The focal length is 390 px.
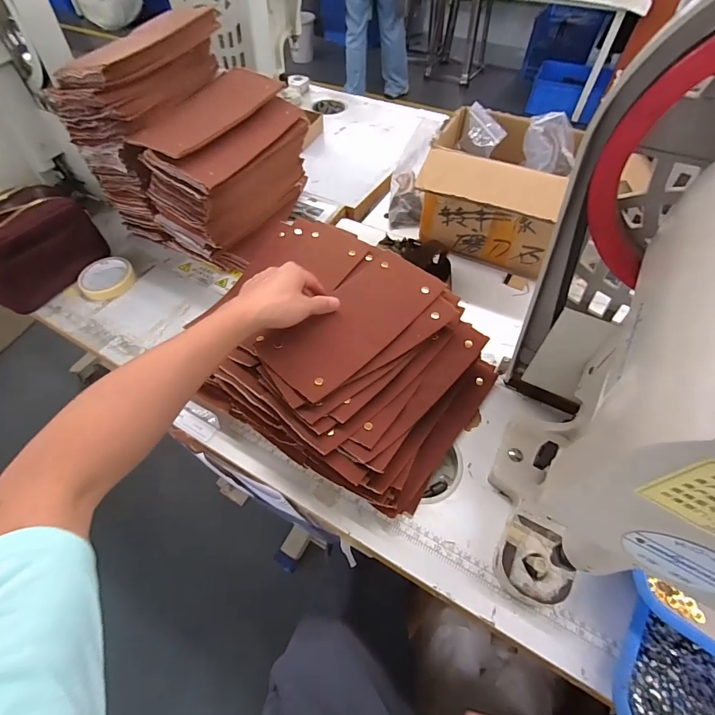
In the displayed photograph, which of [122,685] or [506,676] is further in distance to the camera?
[506,676]

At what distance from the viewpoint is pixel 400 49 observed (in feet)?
6.740

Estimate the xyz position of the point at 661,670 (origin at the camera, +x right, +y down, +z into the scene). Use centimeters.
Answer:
(28.6, 29.4, 38.4)

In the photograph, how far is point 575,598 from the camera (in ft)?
1.379

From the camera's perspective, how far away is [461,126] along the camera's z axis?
0.673 meters

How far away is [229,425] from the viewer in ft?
1.750

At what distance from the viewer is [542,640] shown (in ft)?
1.326

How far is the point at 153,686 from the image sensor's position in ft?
2.341

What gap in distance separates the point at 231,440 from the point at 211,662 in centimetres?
55.0

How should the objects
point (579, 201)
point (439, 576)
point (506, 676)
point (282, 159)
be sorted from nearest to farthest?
point (579, 201)
point (439, 576)
point (282, 159)
point (506, 676)

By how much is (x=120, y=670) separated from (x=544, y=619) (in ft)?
2.418

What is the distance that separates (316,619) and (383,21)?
255.6 cm

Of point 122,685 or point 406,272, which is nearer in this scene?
point 406,272

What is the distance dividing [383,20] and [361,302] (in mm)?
2207

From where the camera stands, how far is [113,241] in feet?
2.363

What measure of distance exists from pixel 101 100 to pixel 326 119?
1.906 ft

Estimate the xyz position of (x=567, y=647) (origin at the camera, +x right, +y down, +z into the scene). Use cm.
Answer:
(20.9, 28.8, 40.3)

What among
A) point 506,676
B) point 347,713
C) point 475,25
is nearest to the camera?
point 347,713

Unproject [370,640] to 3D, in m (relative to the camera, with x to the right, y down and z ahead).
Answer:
(0.017, 0.391, 0.551)

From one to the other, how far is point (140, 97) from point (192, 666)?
98.7cm

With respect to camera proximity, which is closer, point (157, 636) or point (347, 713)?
point (347, 713)

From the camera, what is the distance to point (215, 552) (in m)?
0.835

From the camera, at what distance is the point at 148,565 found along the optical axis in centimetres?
77.0
